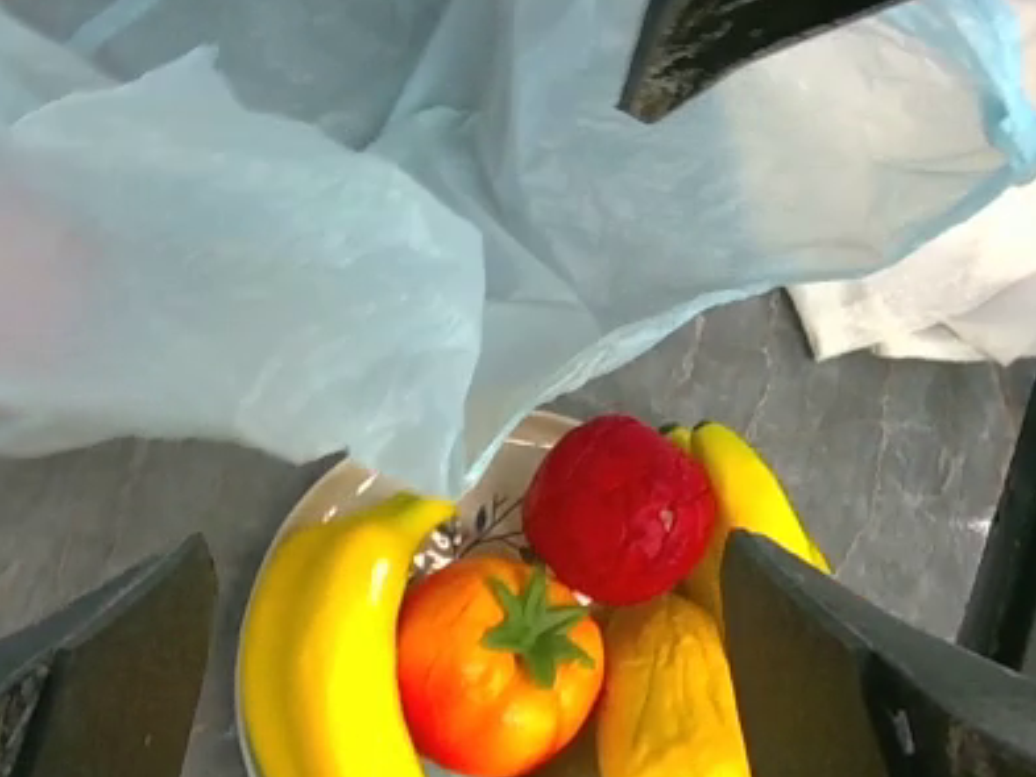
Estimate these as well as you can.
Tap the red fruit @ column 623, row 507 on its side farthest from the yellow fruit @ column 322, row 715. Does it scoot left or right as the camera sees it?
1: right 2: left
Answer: 2
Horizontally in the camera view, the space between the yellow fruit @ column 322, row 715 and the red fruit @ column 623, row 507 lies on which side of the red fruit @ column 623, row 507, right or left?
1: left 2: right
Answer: 1
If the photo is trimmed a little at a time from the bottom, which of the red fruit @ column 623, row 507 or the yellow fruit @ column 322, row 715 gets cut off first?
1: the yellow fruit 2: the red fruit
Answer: 1
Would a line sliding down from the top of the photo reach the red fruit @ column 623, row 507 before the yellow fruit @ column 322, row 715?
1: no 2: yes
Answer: 2
